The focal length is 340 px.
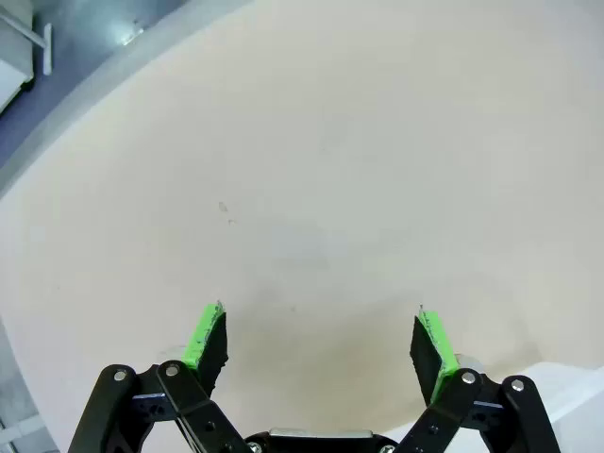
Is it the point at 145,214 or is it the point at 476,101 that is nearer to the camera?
the point at 476,101

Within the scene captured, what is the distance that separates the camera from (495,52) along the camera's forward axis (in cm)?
23.6

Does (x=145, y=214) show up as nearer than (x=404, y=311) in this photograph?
No

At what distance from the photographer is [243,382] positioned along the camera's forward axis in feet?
0.789

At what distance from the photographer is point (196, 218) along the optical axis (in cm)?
25.9

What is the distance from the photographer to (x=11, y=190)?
0.996ft

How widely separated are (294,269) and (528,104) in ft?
0.776

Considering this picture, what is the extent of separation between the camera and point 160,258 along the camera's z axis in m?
0.261

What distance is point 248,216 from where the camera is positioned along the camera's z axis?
0.253 metres

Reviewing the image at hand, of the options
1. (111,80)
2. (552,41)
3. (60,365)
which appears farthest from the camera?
(111,80)

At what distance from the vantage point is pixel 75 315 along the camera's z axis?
0.883 feet

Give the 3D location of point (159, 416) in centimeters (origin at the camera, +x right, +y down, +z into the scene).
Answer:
(-4.5, 5.8, 9.0)

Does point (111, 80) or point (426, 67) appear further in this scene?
point (111, 80)

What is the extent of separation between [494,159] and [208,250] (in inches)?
9.07

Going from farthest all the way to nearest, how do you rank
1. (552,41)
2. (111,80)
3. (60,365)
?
(111,80), (60,365), (552,41)

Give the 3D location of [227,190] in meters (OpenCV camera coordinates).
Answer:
(-0.057, -0.032, 0.258)

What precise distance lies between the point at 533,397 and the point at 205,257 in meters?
0.230

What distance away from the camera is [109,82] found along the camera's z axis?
1.218 meters

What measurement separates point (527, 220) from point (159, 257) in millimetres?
290

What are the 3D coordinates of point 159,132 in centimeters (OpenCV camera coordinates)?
(-12.5, -8.7, 27.4)

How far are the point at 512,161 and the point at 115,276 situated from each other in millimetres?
340

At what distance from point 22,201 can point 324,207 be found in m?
0.341

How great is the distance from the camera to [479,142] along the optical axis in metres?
0.232
